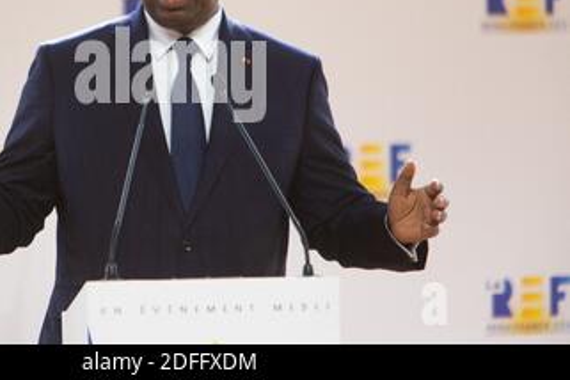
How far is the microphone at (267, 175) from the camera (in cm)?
833.2
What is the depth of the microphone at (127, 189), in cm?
806.9
